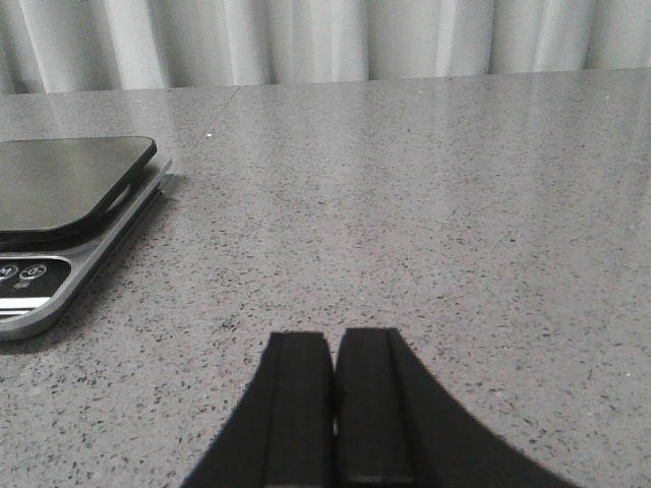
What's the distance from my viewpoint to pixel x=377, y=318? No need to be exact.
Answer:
~24 cm
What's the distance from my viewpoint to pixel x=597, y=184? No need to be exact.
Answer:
~35 cm
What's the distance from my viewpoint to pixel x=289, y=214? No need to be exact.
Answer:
~34 cm
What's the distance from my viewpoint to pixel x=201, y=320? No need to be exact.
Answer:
~24 cm
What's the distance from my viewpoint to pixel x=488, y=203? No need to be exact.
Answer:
~33 cm
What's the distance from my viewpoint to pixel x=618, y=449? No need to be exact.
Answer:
~17 cm
